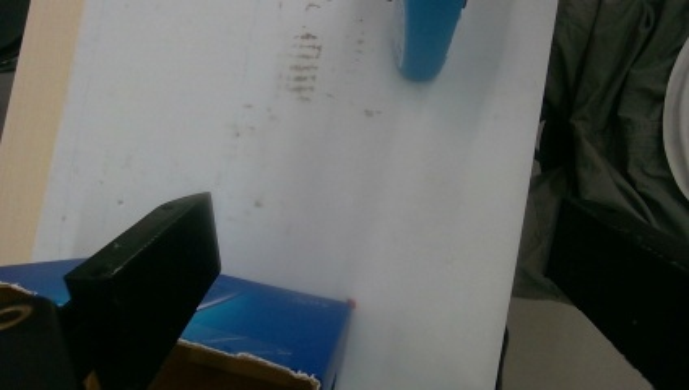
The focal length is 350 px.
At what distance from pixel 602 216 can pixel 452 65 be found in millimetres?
304

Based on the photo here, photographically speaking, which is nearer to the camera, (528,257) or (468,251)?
(468,251)

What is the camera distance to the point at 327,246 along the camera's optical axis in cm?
34.7

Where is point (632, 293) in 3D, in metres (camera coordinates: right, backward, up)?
(0.057, -0.069, -0.020)

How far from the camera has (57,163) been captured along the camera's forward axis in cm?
38.6

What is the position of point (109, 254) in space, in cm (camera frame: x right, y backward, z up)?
(-4.4, -6.6, -1.1)

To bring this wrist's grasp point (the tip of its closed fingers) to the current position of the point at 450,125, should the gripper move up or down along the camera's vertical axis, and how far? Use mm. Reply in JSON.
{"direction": "up", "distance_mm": 73}

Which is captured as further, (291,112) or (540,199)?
(540,199)

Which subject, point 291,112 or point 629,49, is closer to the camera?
point 291,112

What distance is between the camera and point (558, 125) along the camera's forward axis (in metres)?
0.495

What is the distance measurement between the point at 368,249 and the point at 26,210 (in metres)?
0.380

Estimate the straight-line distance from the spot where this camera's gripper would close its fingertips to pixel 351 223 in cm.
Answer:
23.4

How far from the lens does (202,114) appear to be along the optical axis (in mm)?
371

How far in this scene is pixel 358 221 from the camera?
345mm

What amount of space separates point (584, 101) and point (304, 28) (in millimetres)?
360

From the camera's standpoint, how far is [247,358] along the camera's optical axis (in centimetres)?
19.1

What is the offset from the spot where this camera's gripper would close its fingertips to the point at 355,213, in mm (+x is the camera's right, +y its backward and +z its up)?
(1, -233, -12)

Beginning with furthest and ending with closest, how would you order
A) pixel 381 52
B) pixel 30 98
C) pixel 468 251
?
pixel 30 98
pixel 381 52
pixel 468 251

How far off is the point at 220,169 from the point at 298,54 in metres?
0.144

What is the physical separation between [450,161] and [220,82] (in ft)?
0.826

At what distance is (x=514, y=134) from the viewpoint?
0.334 m

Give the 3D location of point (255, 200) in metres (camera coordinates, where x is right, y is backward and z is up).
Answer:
(-0.089, -0.358, -0.006)

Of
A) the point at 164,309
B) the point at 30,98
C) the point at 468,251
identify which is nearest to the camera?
the point at 164,309

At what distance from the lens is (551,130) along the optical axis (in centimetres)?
50.6

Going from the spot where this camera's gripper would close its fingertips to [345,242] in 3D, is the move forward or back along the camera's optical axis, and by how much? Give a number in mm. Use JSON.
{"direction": "forward", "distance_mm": 233}

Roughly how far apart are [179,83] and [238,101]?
70mm

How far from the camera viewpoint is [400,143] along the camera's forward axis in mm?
345
